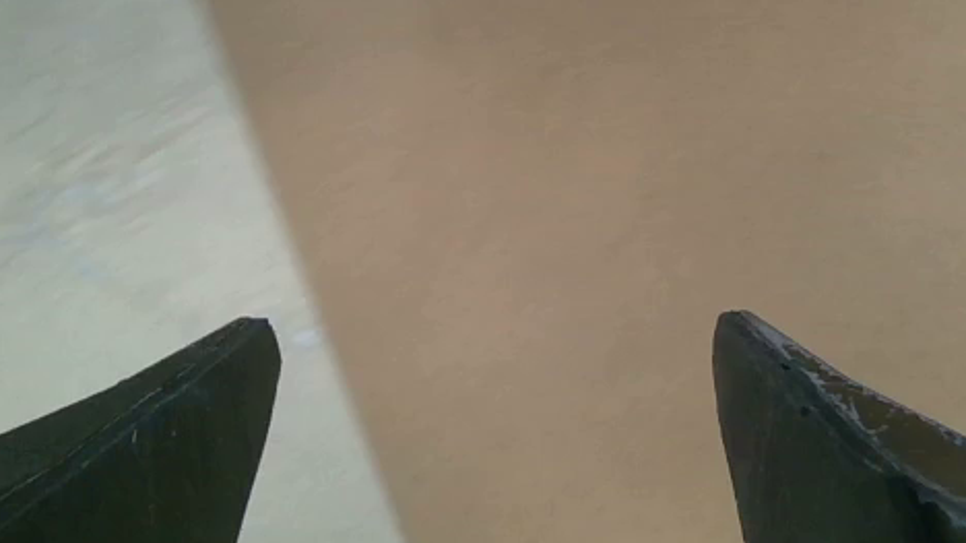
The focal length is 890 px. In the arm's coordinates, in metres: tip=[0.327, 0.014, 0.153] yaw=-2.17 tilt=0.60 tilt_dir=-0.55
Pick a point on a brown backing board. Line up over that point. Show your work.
Brown backing board: pixel (713, 27)
Spot straight below the gripper: (529, 163)
Error right in the picture ≈ 0.056 m
Error up in the picture ≈ 0.043 m
Picture right, in the arm's axes = (cos(yaw), sin(yaw)) = (cos(-2.17), sin(-2.17)) = (-0.564, -0.826)
Picture up, in the arm's axes = (-sin(yaw), cos(yaw)) = (0.826, -0.564)
Move = error right · picture right + error up · picture up = 0.056 · (-0.564, -0.826) + 0.043 · (0.826, -0.564) = (0.004, -0.071) m
Target = tip + move = (0.327, 0.014) + (0.004, -0.071) = (0.331, -0.057) m
Distance to move = √(0.004² + (-0.071)²) = 0.071 m
Lined up already (within 0.02 m)? 0.071 ≥ 0.02, so no
